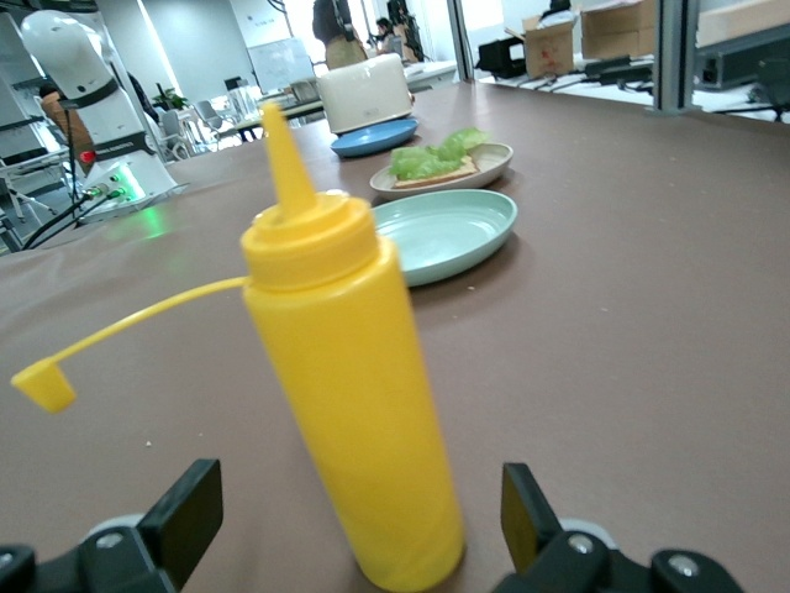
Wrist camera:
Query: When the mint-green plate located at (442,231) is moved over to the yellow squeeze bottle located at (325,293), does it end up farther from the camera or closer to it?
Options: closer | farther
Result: closer
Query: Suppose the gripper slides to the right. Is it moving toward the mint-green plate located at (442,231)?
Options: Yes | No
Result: Yes
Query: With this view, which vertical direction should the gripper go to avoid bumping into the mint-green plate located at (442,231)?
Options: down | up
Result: down
